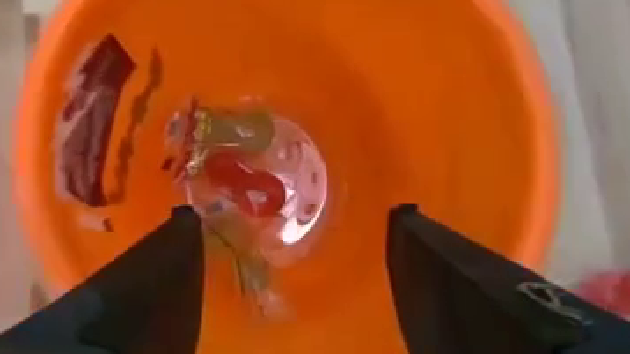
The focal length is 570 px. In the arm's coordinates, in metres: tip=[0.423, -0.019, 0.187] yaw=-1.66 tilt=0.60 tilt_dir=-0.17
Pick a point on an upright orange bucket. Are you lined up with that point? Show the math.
Upright orange bucket: pixel (453, 74)
Where the gripper would land if lowered vertically: (248, 260)
Gap right in the picture: about 0.071 m
Gap up in the picture: about 0.065 m
Picture right, in the arm's axes = (cos(yaw), sin(yaw)) = (cos(-1.66), sin(-1.66)) = (-0.089, -0.996)
Picture up, in the arm's axes = (-sin(yaw), cos(yaw)) = (0.996, -0.089)
Move = gap right * picture right + gap up * picture up = 0.071 * (-0.089, -0.996) + 0.065 * (0.996, -0.089) = (0.058, -0.077) m
Goal = tip + move = (0.423, -0.019) + (0.058, -0.077) = (0.481, -0.096) m
Length of the move = sqrt(0.058^2 + (-0.077)^2) = 0.096 m
Lined up (within 0.02 m)? 0.096 >= 0.02, so no
